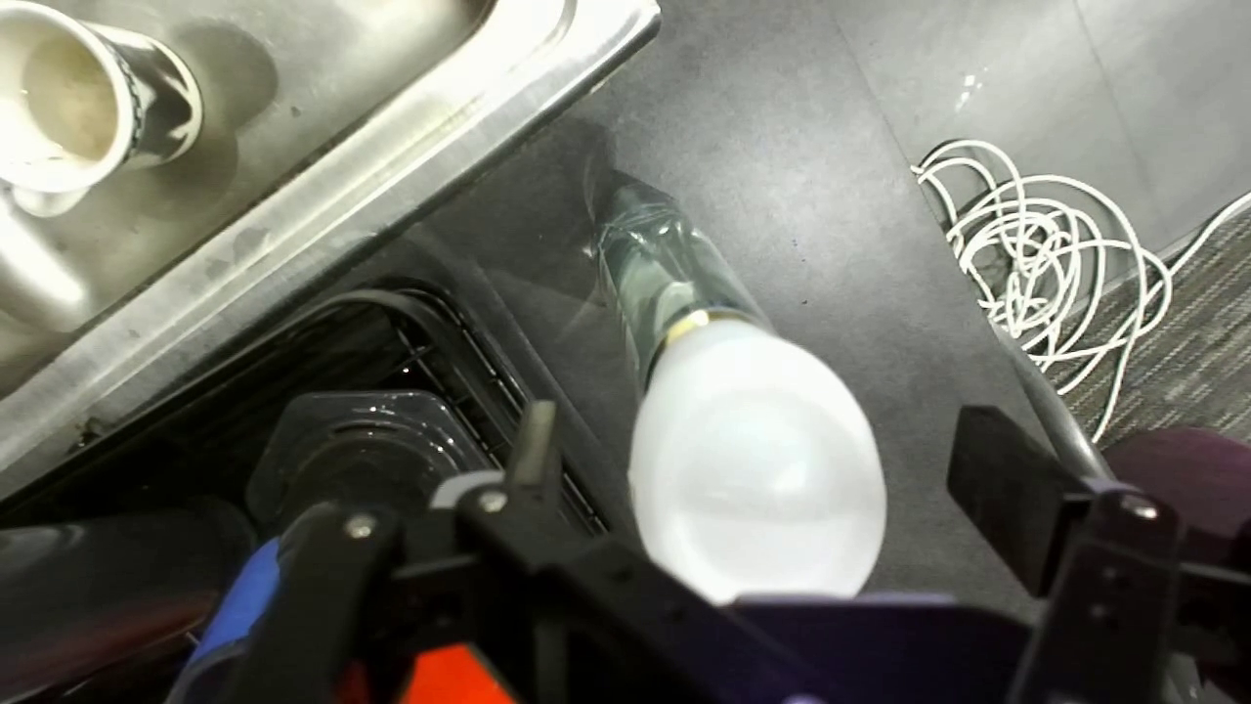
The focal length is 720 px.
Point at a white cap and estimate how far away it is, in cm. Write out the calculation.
Pixel: (757, 487)
Edges: (631, 466), (877, 453)
Size in pixels = sqrt((877 - 631)^2 + (466 - 453)^2) = 246 px
Real size: about 4.8 cm
Distance from the camera = focal length * real size / size in pixels = 720 * 4.8 / 246 = 14.0 cm
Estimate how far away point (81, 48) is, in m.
0.374
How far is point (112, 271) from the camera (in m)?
0.436
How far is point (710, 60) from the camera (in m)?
0.313
